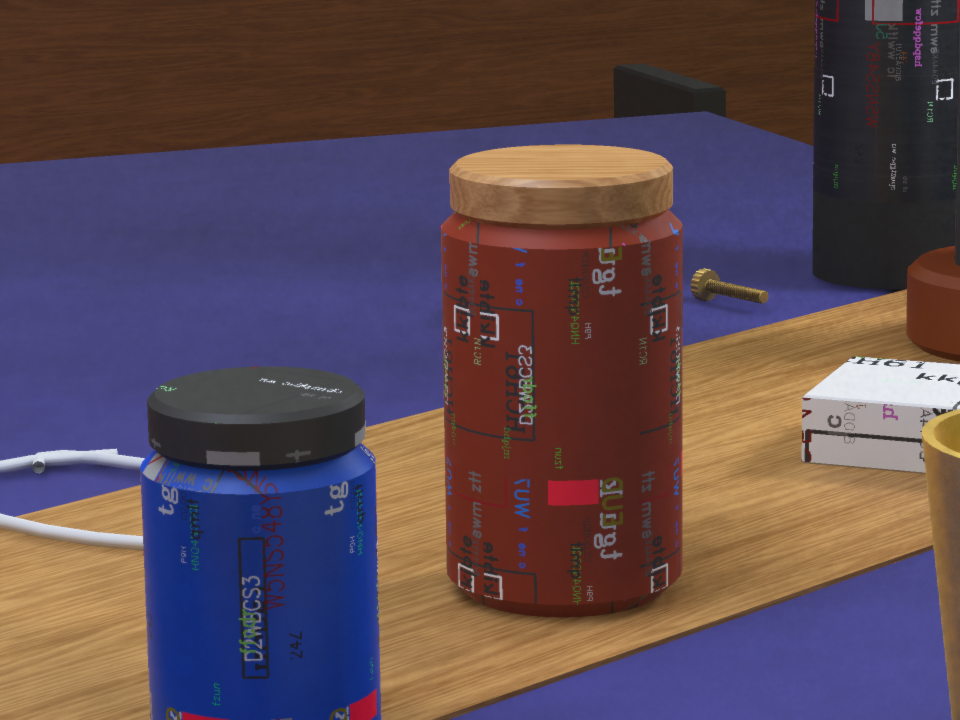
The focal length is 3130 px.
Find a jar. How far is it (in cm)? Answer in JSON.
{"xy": [260, 548], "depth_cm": 81.0}
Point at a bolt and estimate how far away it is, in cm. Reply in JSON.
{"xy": [712, 286], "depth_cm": 140.8}
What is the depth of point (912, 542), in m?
1.037
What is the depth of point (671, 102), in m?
3.708
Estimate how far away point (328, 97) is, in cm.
494.5
